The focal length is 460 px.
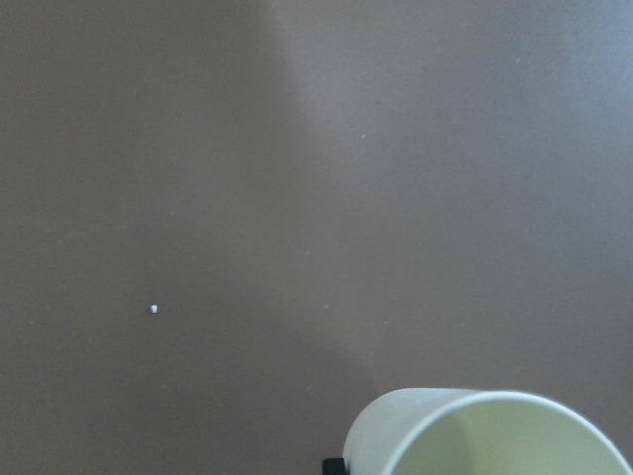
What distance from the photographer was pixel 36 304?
21.0cm

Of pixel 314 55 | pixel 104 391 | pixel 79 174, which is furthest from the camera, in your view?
pixel 314 55

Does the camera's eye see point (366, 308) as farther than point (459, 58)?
No

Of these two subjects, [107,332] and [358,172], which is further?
[358,172]

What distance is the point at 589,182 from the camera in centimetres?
27.7

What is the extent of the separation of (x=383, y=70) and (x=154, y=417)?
0.727 feet

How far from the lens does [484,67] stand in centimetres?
28.5

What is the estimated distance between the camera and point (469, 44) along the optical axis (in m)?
0.287

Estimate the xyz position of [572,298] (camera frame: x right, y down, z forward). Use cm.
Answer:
(14.2, 3.2, 25.6)

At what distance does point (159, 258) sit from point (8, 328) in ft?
0.235

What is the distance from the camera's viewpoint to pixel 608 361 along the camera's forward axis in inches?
9.86

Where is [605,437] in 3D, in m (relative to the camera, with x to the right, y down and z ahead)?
(0.144, 0.099, 0.228)

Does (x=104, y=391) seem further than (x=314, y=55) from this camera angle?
No

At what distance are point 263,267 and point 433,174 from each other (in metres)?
0.110

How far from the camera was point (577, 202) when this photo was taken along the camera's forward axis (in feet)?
0.892

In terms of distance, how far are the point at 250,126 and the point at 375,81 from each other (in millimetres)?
79

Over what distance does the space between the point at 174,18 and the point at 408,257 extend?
18.6 centimetres

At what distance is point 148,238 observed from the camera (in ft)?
0.740

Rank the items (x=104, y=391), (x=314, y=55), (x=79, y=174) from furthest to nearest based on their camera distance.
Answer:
1. (x=314, y=55)
2. (x=79, y=174)
3. (x=104, y=391)

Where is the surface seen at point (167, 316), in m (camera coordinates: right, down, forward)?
(-0.071, 0.036, 0.218)

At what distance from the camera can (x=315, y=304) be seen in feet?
0.759

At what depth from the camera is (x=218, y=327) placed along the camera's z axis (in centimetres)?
22.1
